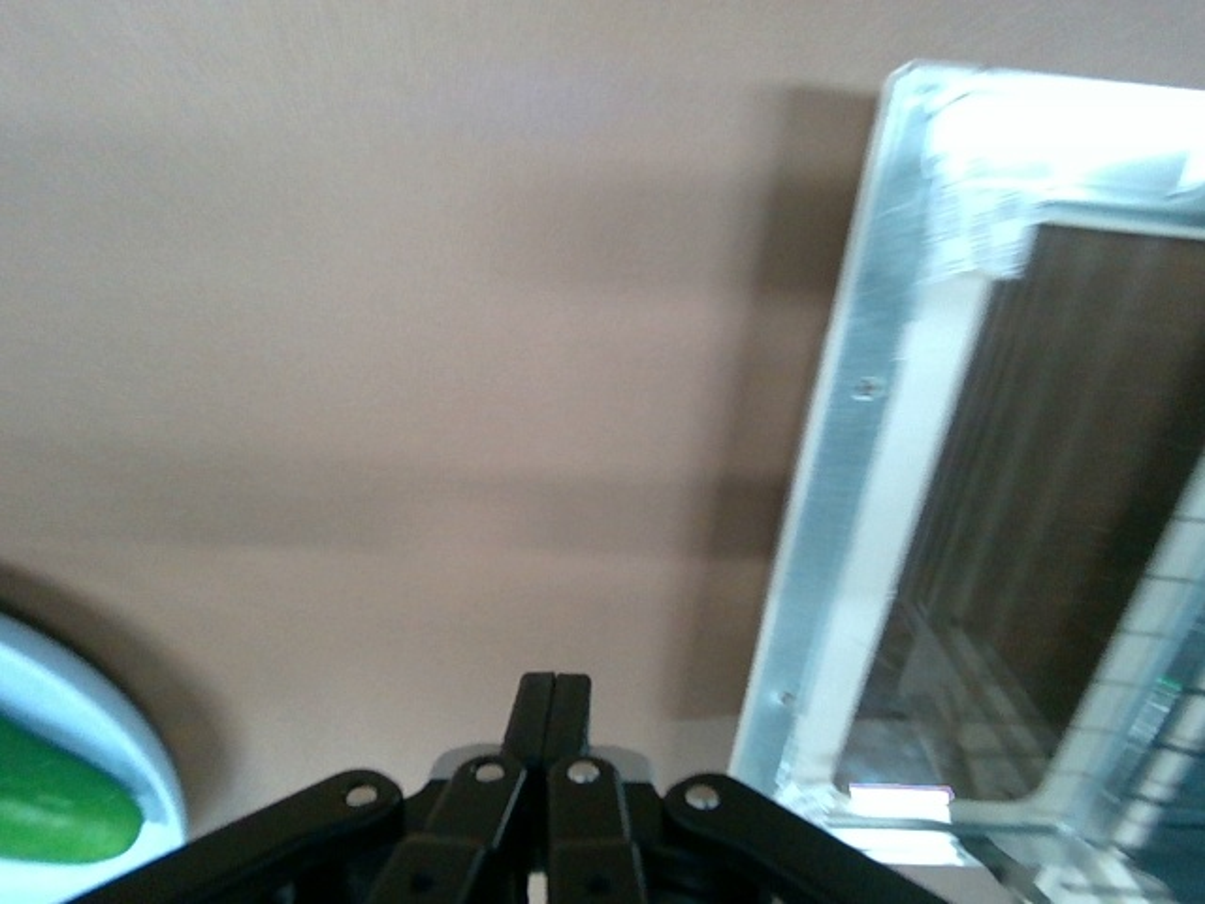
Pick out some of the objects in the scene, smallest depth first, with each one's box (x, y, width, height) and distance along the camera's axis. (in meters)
- green cucumber: [0, 716, 143, 148]; 0.275 m
- light blue plate: [0, 616, 186, 288]; 0.276 m
- metal framed glass box: [732, 64, 473, 838]; 0.306 m

